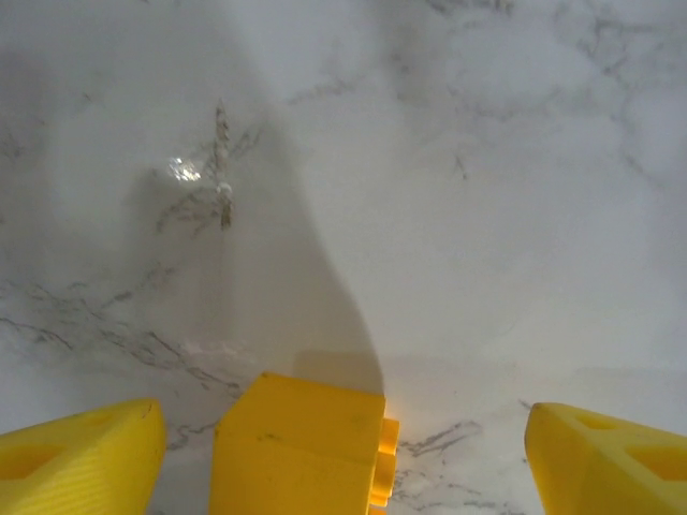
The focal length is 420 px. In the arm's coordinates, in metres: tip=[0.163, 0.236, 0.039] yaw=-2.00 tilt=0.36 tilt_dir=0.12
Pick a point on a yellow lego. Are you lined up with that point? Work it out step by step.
Yellow lego: at (306, 447)
Spot straight below the gripper: (366, 373)
Offset right in the picture: about -0.008 m
Offset up in the picture: about -0.006 m
Picture right, in the arm's axes = (cos(yaw), sin(yaw)) = (cos(-2.00), sin(-2.00)) = (-0.416, -0.909)
Picture up, in the arm's axes = (-sin(yaw), cos(yaw)) = (0.909, -0.416)
Move = offset right * picture right + offset up * picture up = -0.008 * (-0.416, -0.909) + (-0.006) * (0.909, -0.416) = (-0.002, 0.010) m
New position = tip + move = (0.163, 0.236) + (-0.002, 0.010) = (0.161, 0.246) m
Length of the move = sqrt((-0.002)^2 + 0.010^2) = 0.010 m
Lined up (within 0.02 m)? 0.010 < 0.02, so yes
